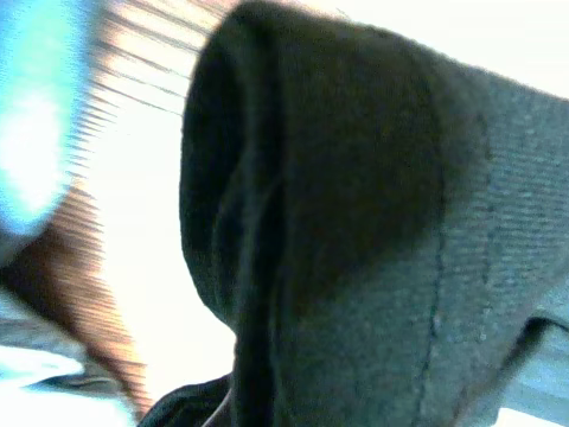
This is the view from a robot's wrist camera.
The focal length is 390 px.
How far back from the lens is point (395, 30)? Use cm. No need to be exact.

About 11 cm

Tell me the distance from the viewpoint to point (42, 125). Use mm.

About 111 mm

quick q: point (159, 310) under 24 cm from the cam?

Yep

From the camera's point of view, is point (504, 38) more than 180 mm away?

Nope

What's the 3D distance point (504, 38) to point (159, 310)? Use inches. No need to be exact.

About 7 in

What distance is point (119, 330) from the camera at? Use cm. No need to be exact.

About 19 cm

